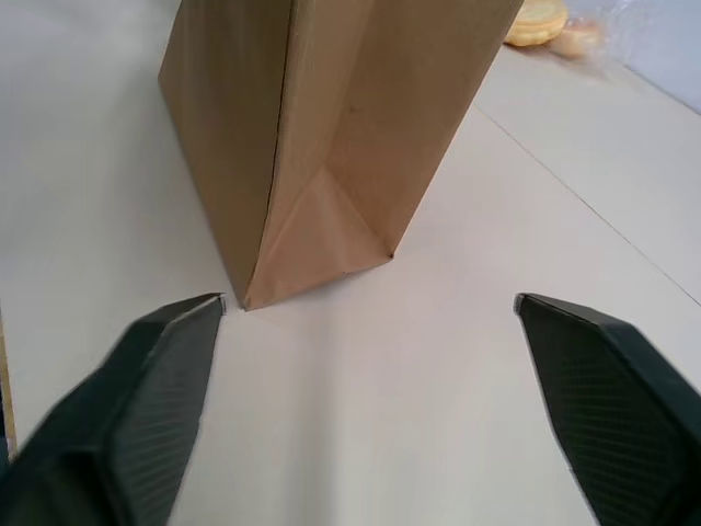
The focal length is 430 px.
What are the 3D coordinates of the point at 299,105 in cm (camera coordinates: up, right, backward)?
(5.2, -1.5, -14.5)

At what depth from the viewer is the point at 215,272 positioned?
0.22 m

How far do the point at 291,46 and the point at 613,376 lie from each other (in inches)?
4.41

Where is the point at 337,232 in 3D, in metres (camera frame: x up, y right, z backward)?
(0.016, -0.004, -0.239)

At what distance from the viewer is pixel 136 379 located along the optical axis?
0.200ft

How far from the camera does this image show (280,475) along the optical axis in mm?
164

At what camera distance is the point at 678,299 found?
0.31 metres

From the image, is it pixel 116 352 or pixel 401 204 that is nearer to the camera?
pixel 116 352

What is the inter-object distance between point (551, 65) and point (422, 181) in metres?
0.47

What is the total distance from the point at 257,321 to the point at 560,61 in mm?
579

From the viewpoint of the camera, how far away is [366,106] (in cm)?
20.0

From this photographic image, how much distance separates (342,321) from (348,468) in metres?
0.07

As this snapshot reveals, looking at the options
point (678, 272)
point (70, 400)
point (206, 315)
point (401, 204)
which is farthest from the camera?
point (678, 272)

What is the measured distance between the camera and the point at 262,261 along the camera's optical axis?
0.19 m

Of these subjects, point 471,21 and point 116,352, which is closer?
point 116,352

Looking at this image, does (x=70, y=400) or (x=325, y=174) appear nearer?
(x=70, y=400)

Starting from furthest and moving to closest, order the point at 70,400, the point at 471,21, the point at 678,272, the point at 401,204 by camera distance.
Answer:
the point at 678,272 > the point at 401,204 > the point at 471,21 > the point at 70,400

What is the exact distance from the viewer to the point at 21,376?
0.541 ft

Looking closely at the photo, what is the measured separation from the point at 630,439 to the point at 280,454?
13.5 cm

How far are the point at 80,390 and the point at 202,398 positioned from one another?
0.093 ft

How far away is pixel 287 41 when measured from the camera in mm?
122

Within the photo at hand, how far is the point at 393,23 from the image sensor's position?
16.8 centimetres

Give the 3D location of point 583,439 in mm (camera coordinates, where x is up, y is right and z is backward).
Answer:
(-31, 42, -75)
